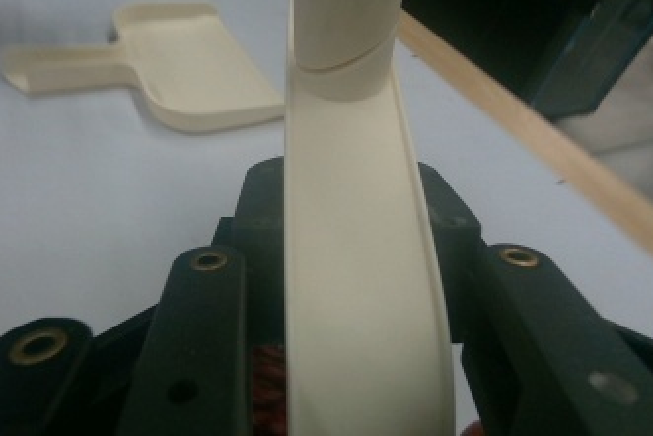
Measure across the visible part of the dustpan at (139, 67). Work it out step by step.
Actual size: about 18.2 cm
Opposite edges: (2, 67), (253, 67)
Size in the image = 253 - 2 = 251 px
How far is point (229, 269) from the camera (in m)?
0.072
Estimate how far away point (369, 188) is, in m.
0.080
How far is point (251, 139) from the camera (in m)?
0.305
